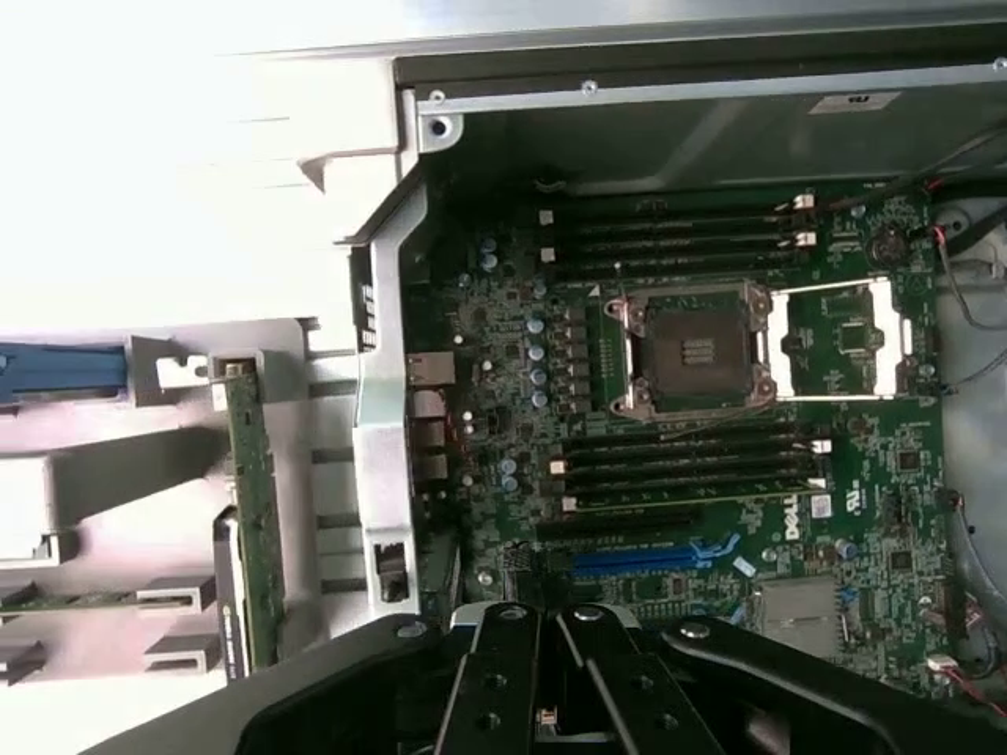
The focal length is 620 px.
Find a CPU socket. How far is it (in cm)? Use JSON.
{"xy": [689, 338], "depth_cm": 35.2}
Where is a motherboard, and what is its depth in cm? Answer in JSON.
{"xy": [677, 392], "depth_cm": 35.2}
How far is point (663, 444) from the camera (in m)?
0.35
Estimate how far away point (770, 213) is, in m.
0.35
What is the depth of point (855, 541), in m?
0.36
